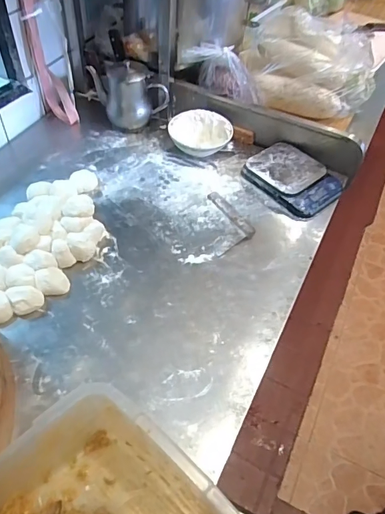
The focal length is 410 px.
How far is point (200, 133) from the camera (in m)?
1.009
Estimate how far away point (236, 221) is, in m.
0.879
